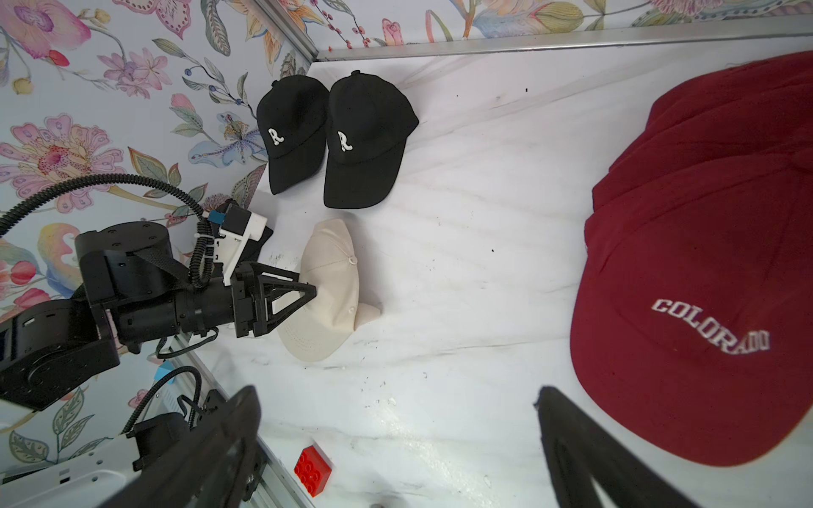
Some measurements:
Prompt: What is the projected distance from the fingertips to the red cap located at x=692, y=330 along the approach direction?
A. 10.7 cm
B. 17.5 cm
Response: A. 10.7 cm

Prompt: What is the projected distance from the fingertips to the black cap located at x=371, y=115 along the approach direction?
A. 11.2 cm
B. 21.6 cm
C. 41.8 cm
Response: C. 41.8 cm

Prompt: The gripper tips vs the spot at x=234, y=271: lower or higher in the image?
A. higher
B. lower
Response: B. lower

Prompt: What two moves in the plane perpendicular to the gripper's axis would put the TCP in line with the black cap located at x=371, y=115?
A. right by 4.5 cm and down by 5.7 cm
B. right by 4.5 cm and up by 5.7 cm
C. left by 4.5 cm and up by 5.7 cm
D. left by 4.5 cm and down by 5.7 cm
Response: C. left by 4.5 cm and up by 5.7 cm

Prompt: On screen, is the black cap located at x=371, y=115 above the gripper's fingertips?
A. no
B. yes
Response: B. yes

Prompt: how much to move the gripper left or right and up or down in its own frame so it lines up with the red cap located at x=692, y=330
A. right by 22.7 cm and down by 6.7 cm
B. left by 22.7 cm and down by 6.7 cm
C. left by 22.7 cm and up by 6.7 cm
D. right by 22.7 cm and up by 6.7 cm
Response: A. right by 22.7 cm and down by 6.7 cm

